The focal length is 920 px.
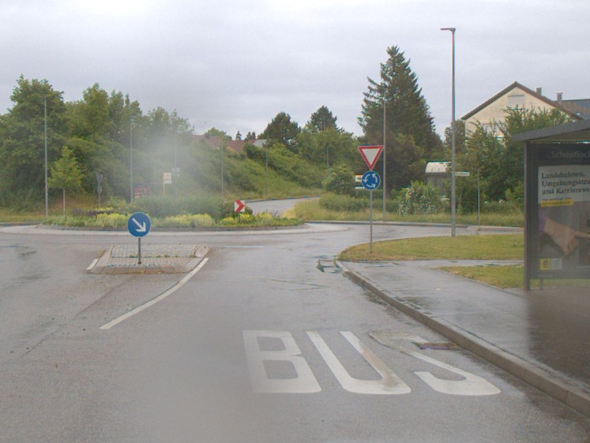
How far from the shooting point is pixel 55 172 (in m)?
69.2

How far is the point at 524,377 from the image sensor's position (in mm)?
8723

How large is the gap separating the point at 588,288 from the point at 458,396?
8.95 m

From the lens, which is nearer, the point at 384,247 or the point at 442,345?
the point at 442,345

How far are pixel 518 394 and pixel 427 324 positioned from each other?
4667 mm

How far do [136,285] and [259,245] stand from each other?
15.3m

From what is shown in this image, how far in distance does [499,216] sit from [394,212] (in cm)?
914

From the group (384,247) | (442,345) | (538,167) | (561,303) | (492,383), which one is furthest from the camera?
(384,247)

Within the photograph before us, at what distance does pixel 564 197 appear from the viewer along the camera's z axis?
15.7 meters

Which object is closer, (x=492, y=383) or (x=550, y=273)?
(x=492, y=383)

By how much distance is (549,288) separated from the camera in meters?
15.9

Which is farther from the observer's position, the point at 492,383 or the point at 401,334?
the point at 401,334

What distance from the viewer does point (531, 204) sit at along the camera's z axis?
15.6 m

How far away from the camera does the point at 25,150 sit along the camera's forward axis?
75.1 meters

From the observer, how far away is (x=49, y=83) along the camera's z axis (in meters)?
78.6

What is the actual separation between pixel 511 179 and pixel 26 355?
60337mm

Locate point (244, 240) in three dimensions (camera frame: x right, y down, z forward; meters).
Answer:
(-2.01, 0.73, 36.34)

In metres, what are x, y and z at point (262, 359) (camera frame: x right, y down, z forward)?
(-0.34, 1.38, 9.63)

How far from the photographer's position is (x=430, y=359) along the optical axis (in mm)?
9938

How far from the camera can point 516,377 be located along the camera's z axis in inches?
350

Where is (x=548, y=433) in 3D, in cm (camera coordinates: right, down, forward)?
(180, 143, 669)

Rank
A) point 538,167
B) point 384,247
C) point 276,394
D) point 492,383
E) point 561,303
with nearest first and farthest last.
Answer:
1. point 276,394
2. point 492,383
3. point 561,303
4. point 538,167
5. point 384,247

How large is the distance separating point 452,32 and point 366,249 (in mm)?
11529
